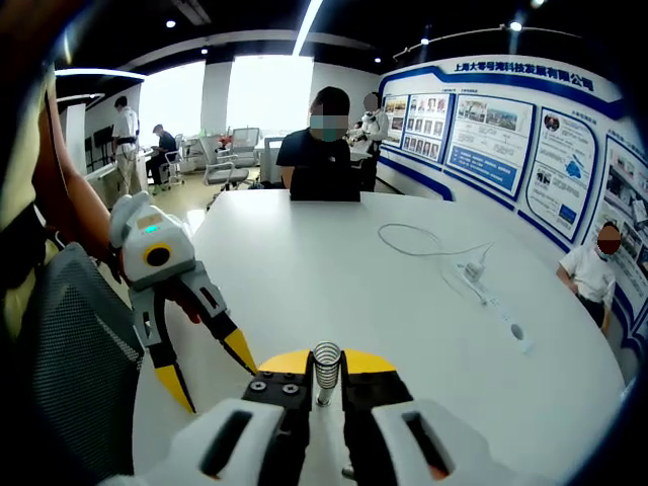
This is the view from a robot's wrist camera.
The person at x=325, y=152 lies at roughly 98 cm from the camera.
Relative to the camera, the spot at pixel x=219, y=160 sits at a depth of 226 cm.
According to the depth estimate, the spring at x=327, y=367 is 11 cm from the camera.
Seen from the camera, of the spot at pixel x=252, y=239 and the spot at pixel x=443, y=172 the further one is the spot at pixel x=443, y=172.
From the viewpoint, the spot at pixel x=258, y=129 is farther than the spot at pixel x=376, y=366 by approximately 280 cm.
